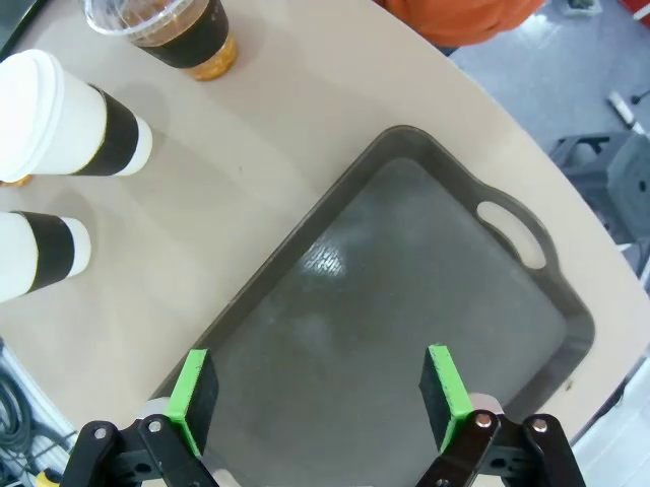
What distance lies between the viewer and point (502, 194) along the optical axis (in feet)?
0.907

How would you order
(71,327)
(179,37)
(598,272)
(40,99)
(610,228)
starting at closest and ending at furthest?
(40,99) < (179,37) < (598,272) < (71,327) < (610,228)

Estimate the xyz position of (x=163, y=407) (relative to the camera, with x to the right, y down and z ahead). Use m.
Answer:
(-0.049, 0.046, 0.097)

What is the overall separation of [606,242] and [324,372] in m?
0.322

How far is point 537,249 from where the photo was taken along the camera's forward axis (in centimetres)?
30.8

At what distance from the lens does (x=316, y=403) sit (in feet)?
1.097

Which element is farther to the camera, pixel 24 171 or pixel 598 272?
pixel 598 272

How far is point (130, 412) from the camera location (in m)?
0.350

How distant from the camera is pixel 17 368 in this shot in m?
0.517

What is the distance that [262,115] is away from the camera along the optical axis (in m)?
0.312

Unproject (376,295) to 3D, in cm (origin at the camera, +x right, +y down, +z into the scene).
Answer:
(4.4, 3.7, 32.1)

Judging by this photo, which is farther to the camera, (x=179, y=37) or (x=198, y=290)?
(x=198, y=290)

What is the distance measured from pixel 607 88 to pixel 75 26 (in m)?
1.798

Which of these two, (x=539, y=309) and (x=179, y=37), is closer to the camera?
(x=179, y=37)

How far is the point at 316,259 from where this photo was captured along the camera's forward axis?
0.320 metres

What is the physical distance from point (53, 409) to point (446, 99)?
799 mm

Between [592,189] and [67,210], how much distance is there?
3.890ft

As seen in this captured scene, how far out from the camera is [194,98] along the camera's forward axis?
31.3 centimetres

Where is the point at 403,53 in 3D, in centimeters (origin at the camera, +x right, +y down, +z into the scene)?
(7.2, -18.5, 30.1)

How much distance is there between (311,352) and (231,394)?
94 millimetres

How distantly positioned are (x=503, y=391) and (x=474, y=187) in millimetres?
206

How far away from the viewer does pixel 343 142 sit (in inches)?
12.27

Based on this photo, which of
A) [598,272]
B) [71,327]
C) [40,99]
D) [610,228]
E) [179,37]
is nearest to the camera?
[40,99]
